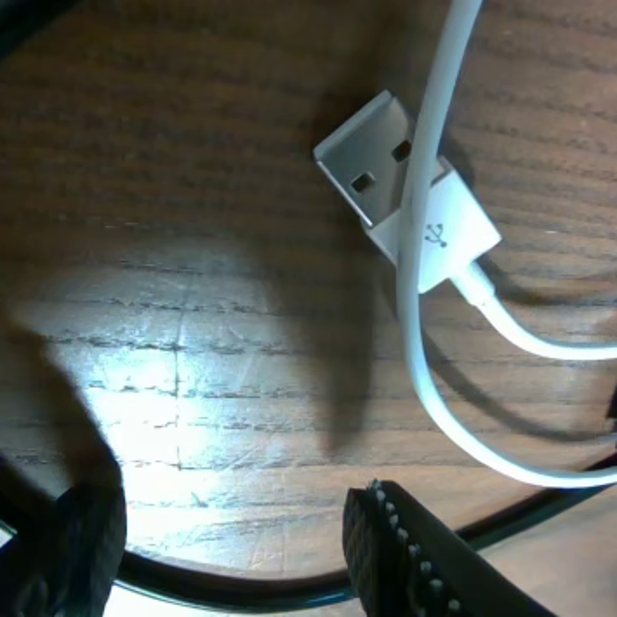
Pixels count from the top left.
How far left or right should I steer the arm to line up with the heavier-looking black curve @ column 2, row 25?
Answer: left by 2.3 centimeters
